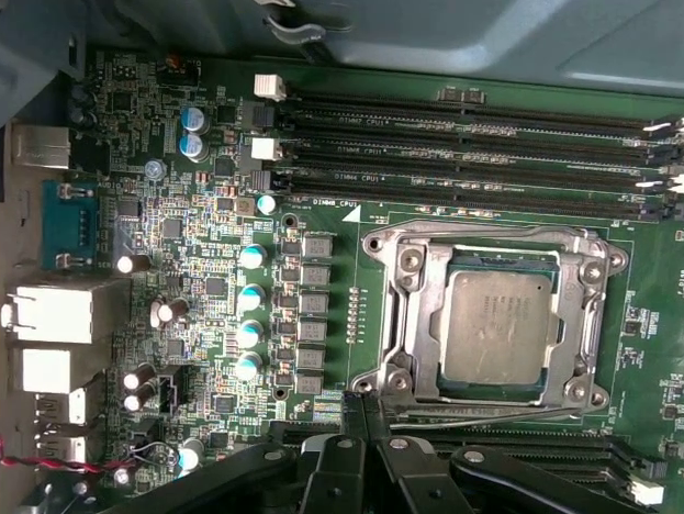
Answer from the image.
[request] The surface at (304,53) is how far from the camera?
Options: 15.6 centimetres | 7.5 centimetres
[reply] 15.6 centimetres
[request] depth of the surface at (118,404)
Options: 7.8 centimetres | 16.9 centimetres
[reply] 16.9 centimetres
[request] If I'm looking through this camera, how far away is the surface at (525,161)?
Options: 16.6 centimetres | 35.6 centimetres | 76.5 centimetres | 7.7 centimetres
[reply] 16.6 centimetres
